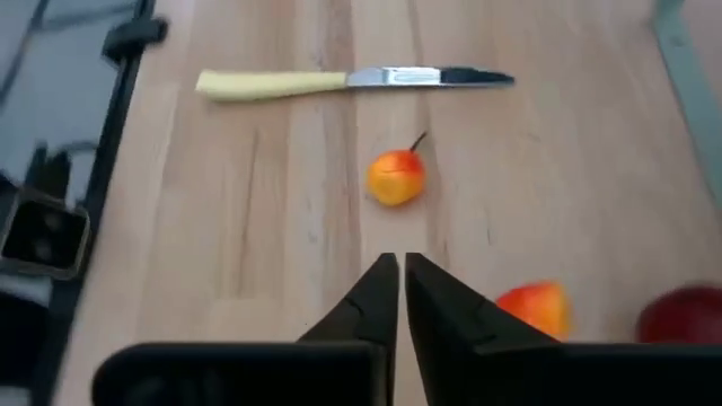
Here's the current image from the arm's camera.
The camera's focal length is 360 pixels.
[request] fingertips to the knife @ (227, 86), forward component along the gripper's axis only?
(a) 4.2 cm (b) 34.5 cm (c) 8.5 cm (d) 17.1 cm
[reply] d
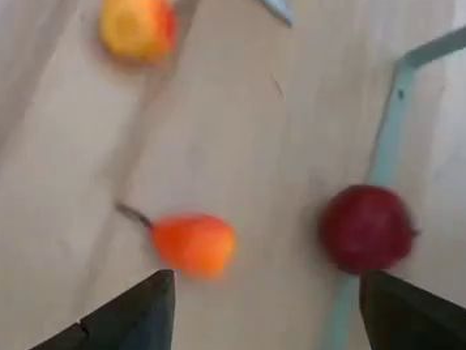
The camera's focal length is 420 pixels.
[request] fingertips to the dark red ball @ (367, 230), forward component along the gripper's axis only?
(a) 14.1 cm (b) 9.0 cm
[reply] b
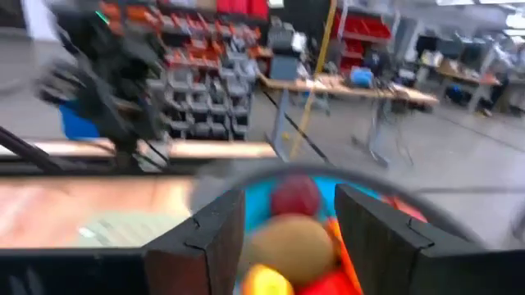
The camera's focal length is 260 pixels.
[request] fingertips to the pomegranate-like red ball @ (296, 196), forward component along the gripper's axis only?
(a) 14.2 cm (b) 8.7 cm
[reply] b
